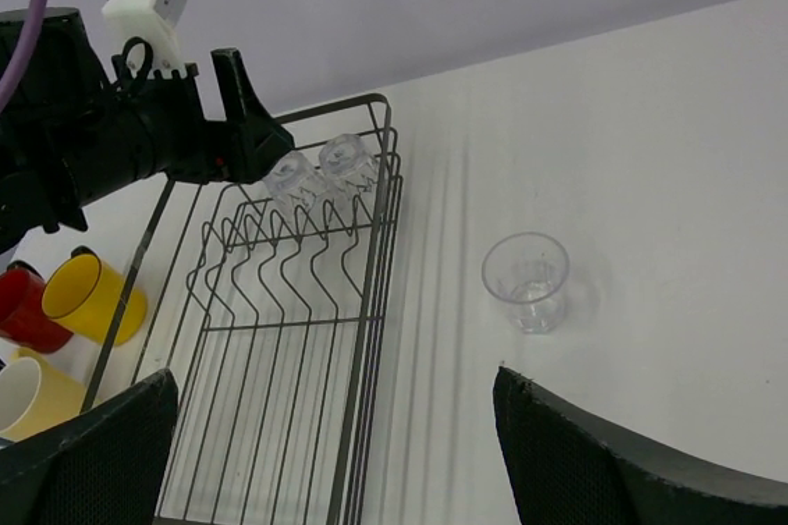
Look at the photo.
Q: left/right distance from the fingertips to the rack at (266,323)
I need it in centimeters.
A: left: 7.3 cm
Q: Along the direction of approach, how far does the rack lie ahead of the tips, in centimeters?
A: 27.5 cm
